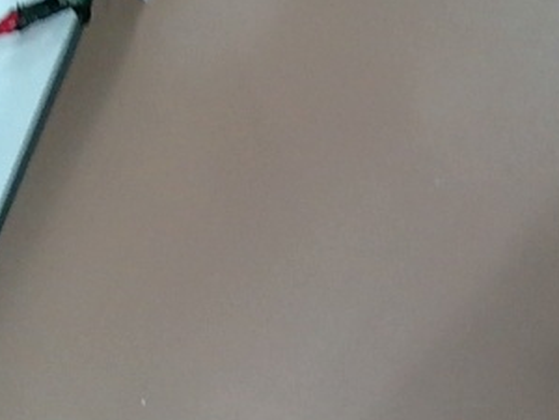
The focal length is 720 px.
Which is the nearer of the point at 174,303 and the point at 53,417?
the point at 174,303

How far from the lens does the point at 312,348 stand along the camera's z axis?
506 millimetres

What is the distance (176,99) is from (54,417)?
13.03 inches

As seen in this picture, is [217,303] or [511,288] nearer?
[511,288]

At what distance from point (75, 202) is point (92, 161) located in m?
0.040

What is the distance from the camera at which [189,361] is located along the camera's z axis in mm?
565

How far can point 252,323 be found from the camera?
1.727 ft

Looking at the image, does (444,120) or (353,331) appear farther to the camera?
(353,331)

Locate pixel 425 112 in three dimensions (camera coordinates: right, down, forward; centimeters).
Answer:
(8.7, -5.7, 42.9)

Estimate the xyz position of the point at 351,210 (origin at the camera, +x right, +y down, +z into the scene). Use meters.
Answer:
(0.047, 0.001, 0.467)

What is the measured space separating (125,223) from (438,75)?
0.886ft

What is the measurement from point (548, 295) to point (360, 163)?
0.461 ft

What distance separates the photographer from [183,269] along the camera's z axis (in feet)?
1.794

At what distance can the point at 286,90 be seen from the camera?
0.472 metres

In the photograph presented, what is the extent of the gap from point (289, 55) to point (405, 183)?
11.0 centimetres

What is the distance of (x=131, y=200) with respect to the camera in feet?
1.826

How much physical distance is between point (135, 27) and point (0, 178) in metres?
0.195

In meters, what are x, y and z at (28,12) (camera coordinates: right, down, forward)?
(-0.185, -0.146, 0.555)

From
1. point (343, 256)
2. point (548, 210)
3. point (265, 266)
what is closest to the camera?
point (548, 210)

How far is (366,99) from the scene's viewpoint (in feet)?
1.464

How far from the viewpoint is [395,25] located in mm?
428

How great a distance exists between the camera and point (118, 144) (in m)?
0.551

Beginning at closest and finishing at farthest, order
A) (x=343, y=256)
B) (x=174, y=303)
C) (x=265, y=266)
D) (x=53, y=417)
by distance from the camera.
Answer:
(x=343, y=256) → (x=265, y=266) → (x=174, y=303) → (x=53, y=417)
